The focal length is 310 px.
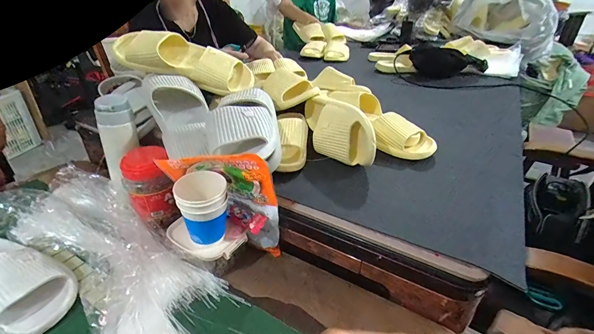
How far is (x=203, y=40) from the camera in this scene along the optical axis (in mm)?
1211

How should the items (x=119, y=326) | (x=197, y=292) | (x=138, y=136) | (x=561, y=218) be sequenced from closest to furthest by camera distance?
1. (x=119, y=326)
2. (x=197, y=292)
3. (x=138, y=136)
4. (x=561, y=218)

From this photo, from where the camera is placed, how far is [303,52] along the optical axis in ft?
4.701

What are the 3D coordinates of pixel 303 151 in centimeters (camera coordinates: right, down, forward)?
(1.3, -2.9, 59.3)

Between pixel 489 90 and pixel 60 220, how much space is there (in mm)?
1191

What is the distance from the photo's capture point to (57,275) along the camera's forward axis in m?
0.468

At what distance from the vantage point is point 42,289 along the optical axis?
1.475 feet

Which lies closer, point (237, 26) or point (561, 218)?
point (561, 218)

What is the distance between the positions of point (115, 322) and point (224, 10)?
1169 millimetres

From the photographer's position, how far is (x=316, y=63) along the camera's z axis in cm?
133.4

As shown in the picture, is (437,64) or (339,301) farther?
(437,64)

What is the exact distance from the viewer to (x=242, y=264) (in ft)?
1.713

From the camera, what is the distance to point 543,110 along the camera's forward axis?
6.542ft

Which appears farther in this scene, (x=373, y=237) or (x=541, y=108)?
(x=541, y=108)

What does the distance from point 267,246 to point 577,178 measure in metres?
1.032

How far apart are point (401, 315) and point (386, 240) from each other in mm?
113

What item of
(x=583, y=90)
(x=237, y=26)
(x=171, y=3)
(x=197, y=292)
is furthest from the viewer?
(x=583, y=90)

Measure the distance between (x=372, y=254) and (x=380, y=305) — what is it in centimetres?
8.0

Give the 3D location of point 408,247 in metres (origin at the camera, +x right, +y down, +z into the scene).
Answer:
(0.155, 0.112, 0.431)

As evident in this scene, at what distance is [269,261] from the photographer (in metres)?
0.538

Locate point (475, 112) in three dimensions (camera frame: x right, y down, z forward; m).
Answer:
(0.637, -0.195, 1.110)

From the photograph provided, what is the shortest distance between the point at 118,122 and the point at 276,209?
1.133 ft

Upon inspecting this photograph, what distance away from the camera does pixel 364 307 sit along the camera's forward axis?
1.508 ft
